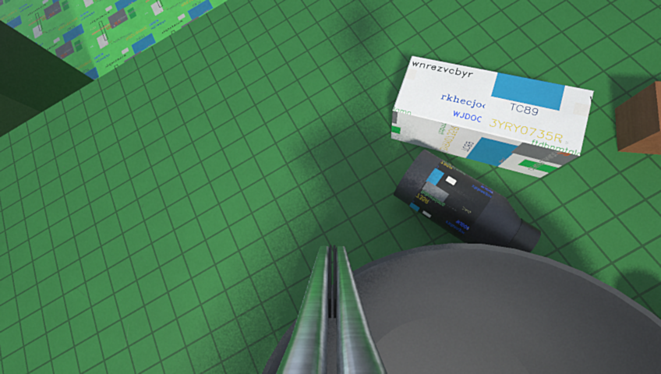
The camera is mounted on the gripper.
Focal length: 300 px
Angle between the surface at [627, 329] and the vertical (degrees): 10
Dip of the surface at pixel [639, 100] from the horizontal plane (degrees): 90
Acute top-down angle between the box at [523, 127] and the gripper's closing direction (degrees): 20
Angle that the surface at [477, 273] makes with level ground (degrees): 57
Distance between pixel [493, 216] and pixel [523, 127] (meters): 0.06
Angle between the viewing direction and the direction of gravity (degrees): 18
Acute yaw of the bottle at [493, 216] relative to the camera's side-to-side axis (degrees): 38
